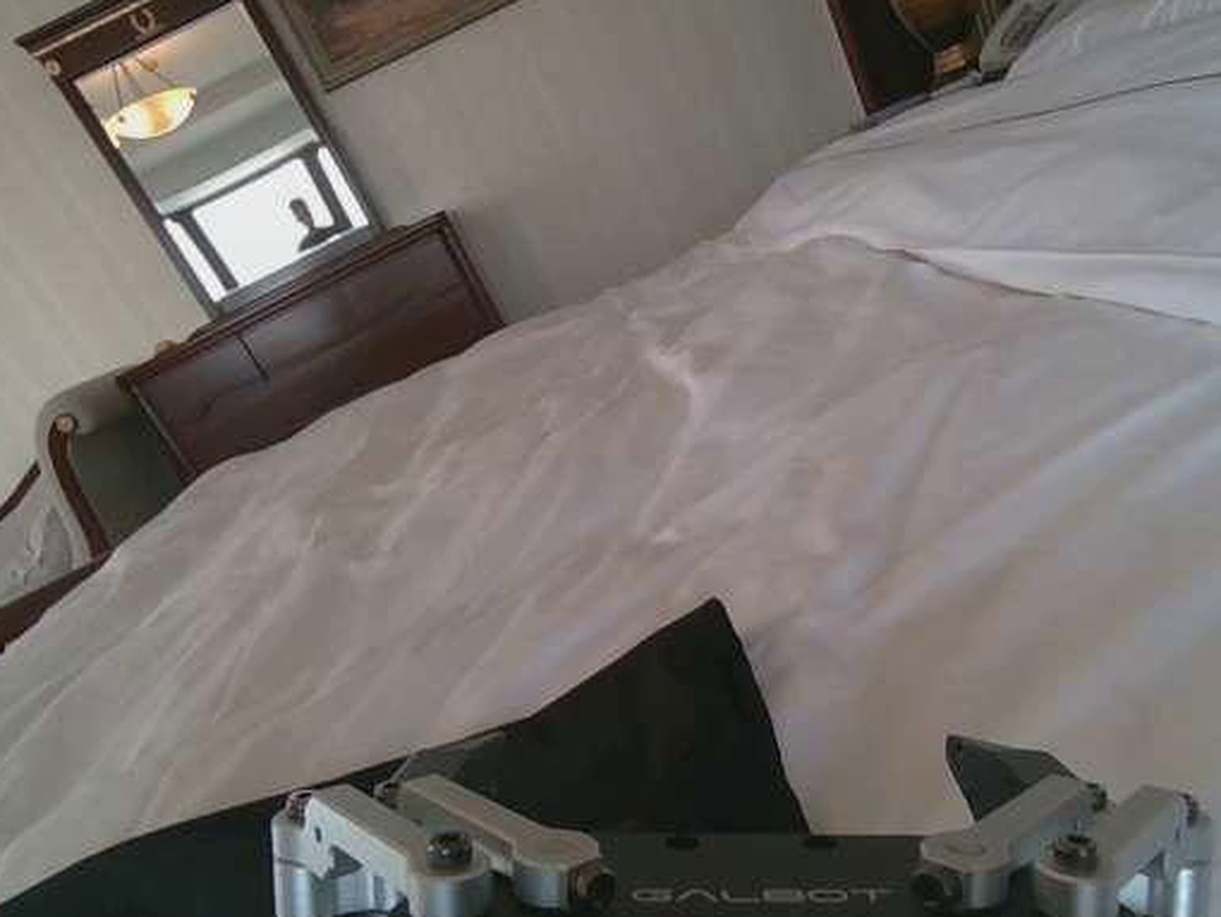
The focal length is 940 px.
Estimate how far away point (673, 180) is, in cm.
349.6
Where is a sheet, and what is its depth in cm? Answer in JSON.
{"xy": [1150, 544], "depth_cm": 34.3}
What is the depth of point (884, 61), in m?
3.35
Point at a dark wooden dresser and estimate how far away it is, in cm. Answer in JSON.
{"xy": [398, 305], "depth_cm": 299.5}
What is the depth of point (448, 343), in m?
3.06
